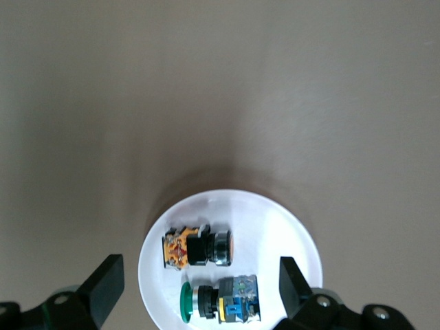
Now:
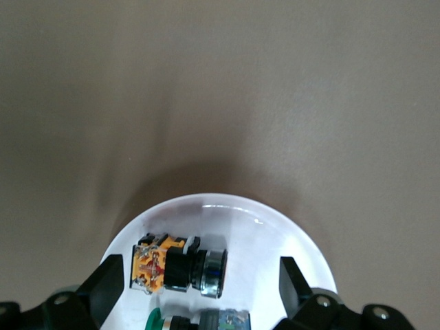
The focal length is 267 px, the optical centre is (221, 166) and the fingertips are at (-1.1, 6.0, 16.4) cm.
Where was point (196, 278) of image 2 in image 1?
[210, 253]
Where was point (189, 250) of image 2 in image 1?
[202, 234]
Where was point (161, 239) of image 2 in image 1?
[181, 230]
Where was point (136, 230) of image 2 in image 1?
[162, 227]
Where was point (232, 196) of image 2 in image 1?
[228, 190]
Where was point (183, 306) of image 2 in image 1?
[206, 277]
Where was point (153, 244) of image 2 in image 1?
[176, 234]
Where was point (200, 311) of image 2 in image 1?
[219, 280]
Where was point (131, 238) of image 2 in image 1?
[159, 233]
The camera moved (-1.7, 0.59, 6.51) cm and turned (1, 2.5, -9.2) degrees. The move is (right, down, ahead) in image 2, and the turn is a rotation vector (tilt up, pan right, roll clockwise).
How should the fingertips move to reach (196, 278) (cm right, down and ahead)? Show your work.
Same point in image 1: (210, 253)
Lens distortion: small
Corrected for the turn = (210, 253) rotated by (-1, -2.5, 9.2) degrees = (184, 255)
Shift in y = 255 - 278 = -23 px
Pixels from centre = 255 - 166 = 89 px
Depth = (focal length · move down - pixels from centre · move ahead) / shift = (267 · 0.59 - 89 · 6.51) / (-23) = (157.53 - 579.39) / (-23) = -421.86 / (-23) = 18.3 cm
Right of the camera = (x - centre x) · depth / focal length = (196 - 221) · 18.3 / 267 = -1.7 cm
Down from the camera = (y - centre y) · depth / focal length = (278 - 166) · 18.3 / 267 = 7.7 cm
From the fingertips = (right, down, depth) - fingertips = (-1.7, 7.7, 18.3) - (-1.1, 6.0, 16.4) = (-0.6, 1.7, 1.9) cm
Between the fingers? no
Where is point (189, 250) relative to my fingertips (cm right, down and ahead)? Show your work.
Same point in image 1: (202, 234)
Lens distortion: small
Corrected for the turn = (202, 234) rotated by (-1, -2.5, 9.2) degrees = (179, 234)
Shift in y = 234 - 250 = -16 px
Pixels from centre = 234 - 166 = 68 px
Depth = (focal length · move down - pixels from centre · move ahead) / shift = (267 · 0.59 - 68 · 6.51) / (-16) = (157.53 - 442.68) / (-16) = -285.15 / (-16) = 17.8 cm
Right of the camera = (x - centre x) · depth / focal length = (189 - 221) · 17.8 / 267 = -2.1 cm
Down from the camera = (y - centre y) · depth / focal length = (250 - 166) · 17.8 / 267 = 5.6 cm
From the fingertips = (right, down, depth) - fingertips = (-2.1, 5.6, 17.8) - (-1.1, 6.0, 16.4) = (-1.0, -0.4, 1.4) cm
Between the fingers? maybe
